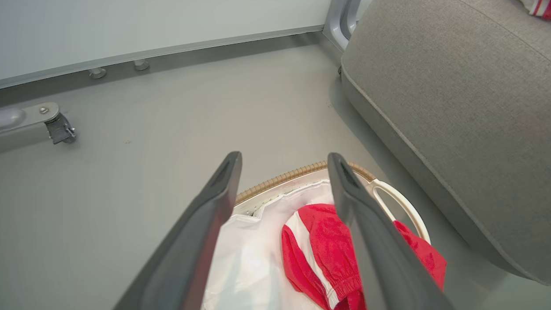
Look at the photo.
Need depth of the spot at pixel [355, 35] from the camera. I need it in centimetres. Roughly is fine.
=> About 46cm from the camera.
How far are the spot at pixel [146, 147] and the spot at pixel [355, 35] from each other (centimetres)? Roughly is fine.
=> Straight line: 49cm.
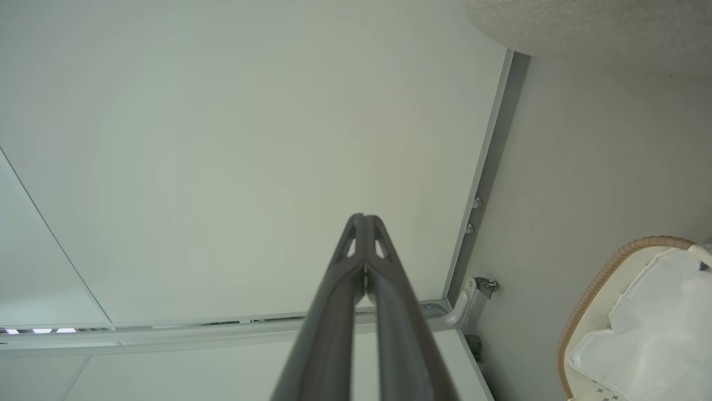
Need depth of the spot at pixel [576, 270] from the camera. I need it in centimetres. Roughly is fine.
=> About 56cm from the camera.
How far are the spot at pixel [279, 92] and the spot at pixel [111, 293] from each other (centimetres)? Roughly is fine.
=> Straight line: 81cm.
